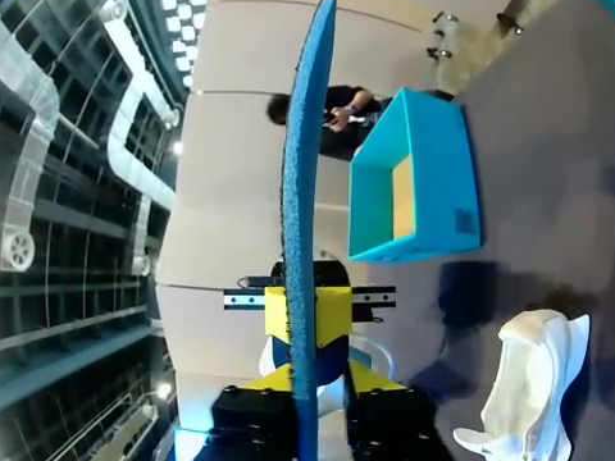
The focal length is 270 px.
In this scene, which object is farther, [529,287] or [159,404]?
[159,404]

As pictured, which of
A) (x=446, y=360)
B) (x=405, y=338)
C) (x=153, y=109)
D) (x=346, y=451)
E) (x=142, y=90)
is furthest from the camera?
(x=153, y=109)

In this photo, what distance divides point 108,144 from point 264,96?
3695 millimetres

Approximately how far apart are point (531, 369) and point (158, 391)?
7.473m

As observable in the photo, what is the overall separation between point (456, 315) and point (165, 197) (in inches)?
249.49

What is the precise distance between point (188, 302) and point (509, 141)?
1.786 m

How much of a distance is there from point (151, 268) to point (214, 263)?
5055 mm

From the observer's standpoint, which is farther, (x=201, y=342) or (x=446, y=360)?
(x=201, y=342)

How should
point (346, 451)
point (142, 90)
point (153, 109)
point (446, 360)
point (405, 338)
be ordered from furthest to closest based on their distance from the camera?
point (153, 109) → point (142, 90) → point (346, 451) → point (405, 338) → point (446, 360)

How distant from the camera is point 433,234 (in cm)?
38.4

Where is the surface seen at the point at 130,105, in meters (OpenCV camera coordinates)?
(-3.327, -2.449, 3.876)

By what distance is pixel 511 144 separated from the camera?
32.7cm

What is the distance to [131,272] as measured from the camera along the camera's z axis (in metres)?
5.138

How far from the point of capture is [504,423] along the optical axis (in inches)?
7.55

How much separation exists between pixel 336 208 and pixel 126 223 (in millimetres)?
5093

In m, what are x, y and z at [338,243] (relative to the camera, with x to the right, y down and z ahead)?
(0.218, 0.092, 1.866)

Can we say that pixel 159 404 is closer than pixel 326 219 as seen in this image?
No

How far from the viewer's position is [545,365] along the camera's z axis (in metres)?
0.165

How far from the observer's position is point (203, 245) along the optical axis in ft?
5.571

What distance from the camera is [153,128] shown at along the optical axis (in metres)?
5.003

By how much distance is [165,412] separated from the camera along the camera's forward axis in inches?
199.54

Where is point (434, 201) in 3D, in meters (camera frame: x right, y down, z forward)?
(0.201, -0.050, 0.394)

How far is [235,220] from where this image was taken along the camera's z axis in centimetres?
179.9
